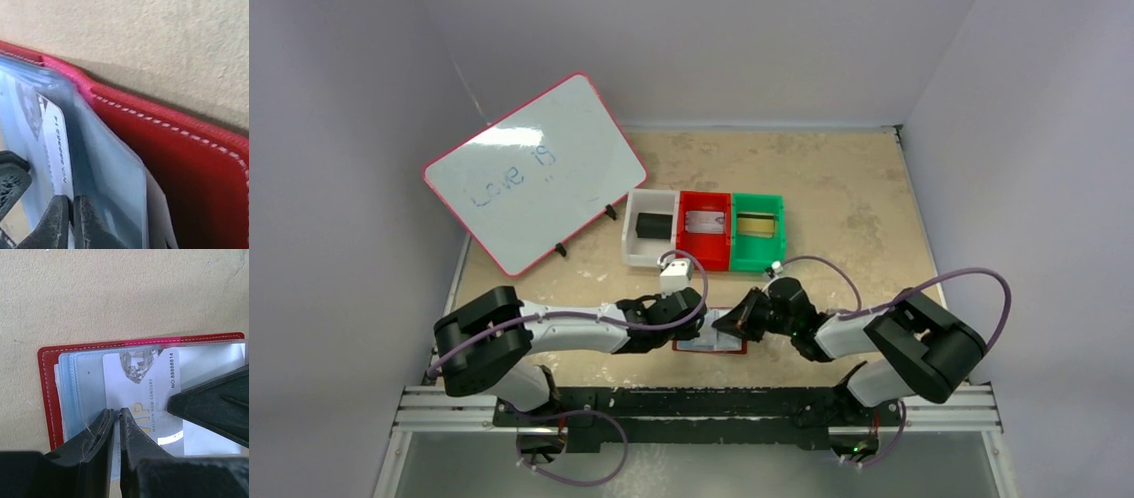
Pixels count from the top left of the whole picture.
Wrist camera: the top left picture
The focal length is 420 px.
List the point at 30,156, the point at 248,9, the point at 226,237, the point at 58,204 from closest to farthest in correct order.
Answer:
the point at 248,9 → the point at 226,237 → the point at 58,204 → the point at 30,156

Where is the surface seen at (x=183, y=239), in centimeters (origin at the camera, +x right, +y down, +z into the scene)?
(1.7, 3.3, 11.8)

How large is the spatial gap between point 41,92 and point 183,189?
63mm

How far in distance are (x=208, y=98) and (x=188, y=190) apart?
0.025 meters

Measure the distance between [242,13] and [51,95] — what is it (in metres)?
0.077

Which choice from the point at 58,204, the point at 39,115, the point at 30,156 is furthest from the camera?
the point at 30,156

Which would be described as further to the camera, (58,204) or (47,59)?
(47,59)

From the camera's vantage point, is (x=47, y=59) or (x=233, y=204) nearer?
(x=233, y=204)

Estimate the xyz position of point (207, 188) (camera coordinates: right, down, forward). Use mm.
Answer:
(20, 15, 101)

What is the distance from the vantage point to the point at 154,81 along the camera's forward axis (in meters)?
0.111

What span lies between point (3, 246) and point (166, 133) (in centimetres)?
30.7

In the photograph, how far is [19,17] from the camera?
0.161 metres

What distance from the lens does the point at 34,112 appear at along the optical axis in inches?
5.95

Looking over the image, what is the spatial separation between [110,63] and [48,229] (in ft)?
0.168

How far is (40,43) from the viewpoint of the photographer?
0.511 feet

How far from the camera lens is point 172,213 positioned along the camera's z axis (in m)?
0.117

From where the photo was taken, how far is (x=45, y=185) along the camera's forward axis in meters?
0.167

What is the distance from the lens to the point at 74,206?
0.423ft

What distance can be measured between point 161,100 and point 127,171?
2.1 cm

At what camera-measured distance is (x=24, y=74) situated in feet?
0.517

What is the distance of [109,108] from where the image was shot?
12.2cm

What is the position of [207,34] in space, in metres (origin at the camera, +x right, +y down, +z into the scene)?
(0.017, -0.019, 0.091)

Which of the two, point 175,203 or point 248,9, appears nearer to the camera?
point 248,9
